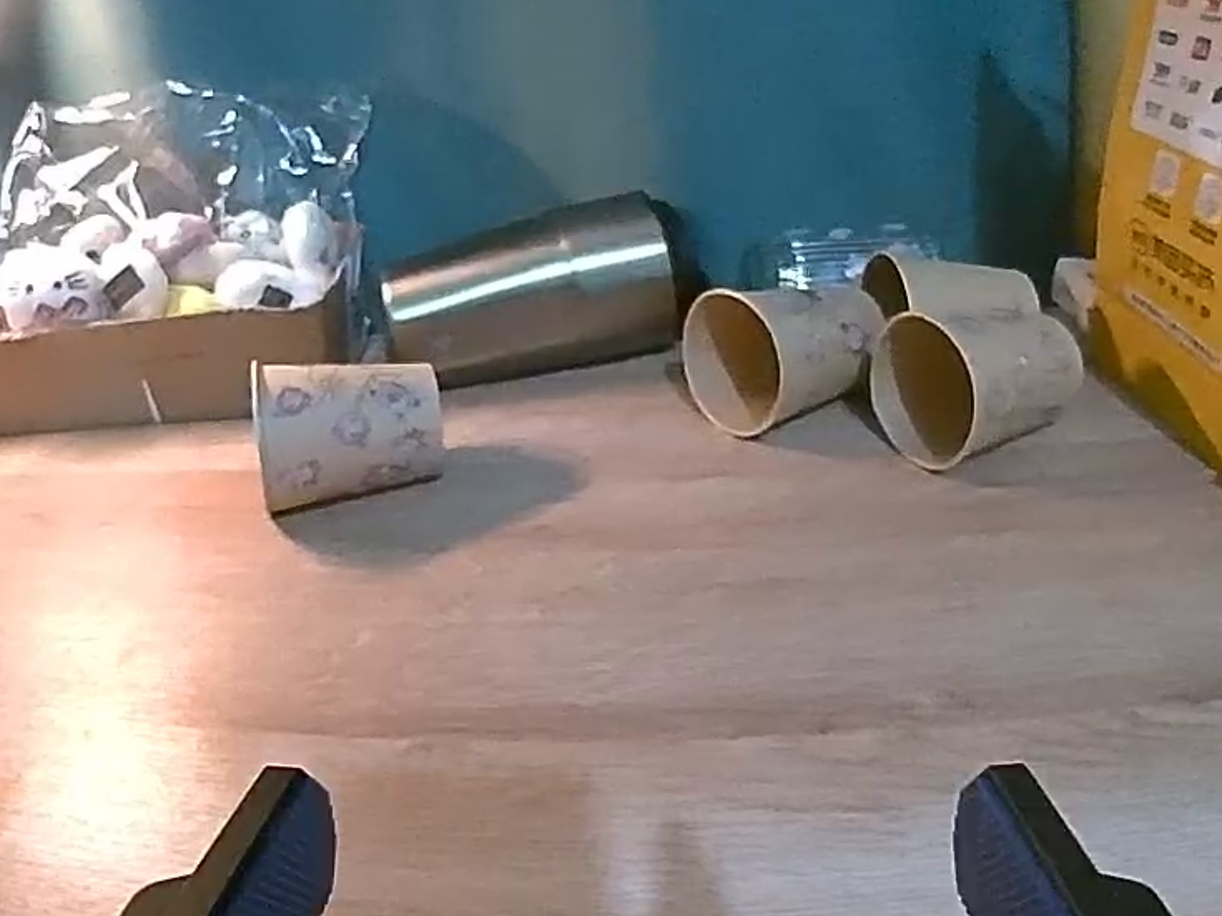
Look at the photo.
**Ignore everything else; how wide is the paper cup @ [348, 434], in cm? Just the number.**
8.3

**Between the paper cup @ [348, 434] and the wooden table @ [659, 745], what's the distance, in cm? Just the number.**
20.3

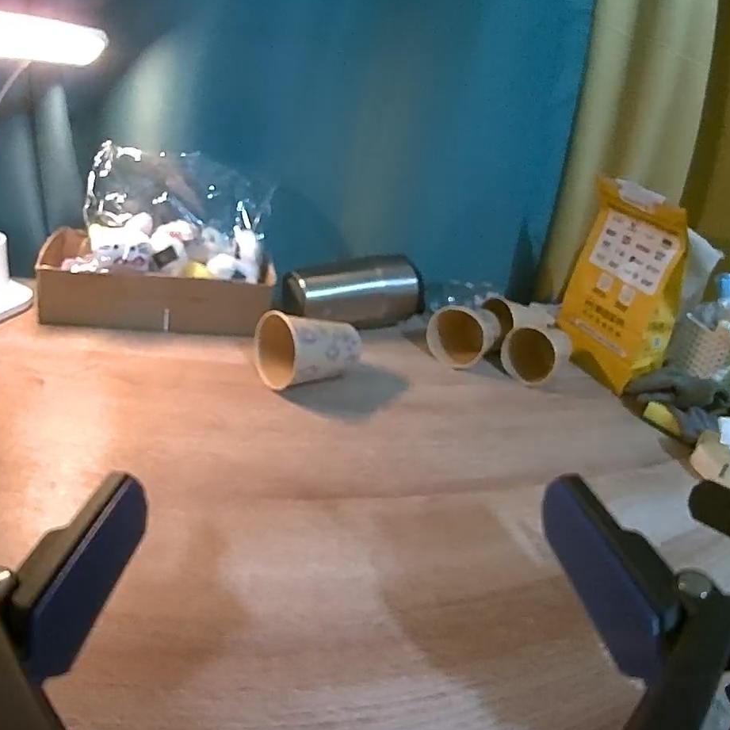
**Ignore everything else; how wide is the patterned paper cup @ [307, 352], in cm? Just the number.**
6.0

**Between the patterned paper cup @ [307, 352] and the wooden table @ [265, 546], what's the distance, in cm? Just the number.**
18.4

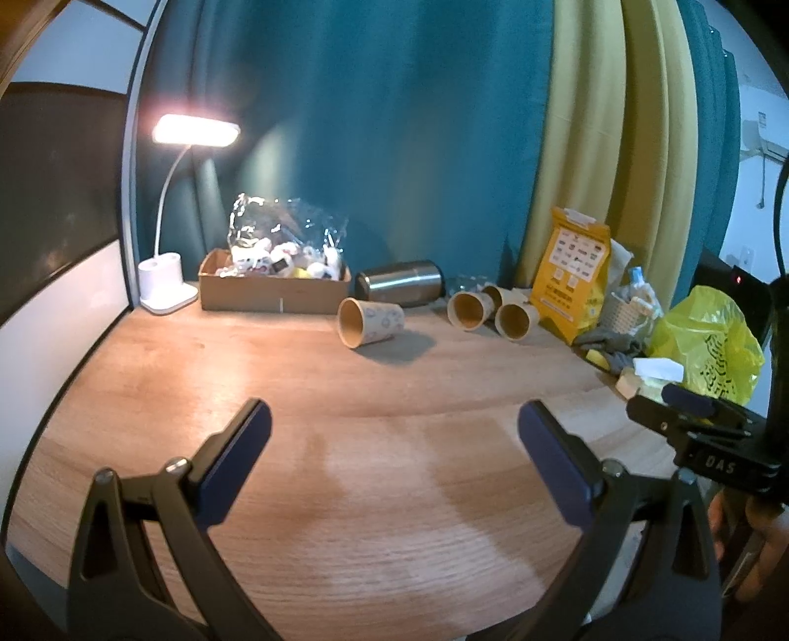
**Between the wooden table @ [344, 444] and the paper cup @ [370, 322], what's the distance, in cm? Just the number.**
18.0

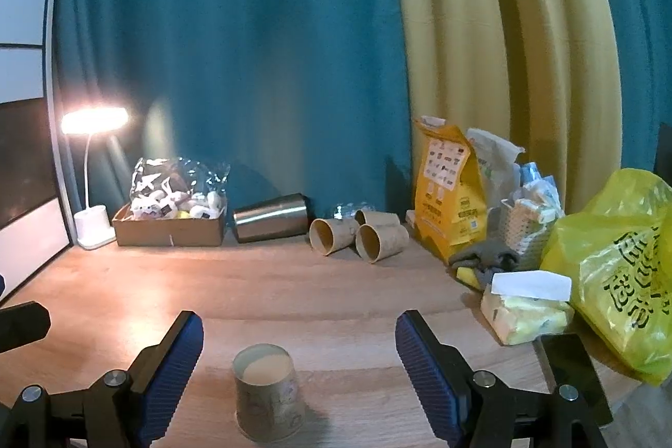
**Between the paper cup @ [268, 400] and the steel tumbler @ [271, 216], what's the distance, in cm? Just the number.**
45.7

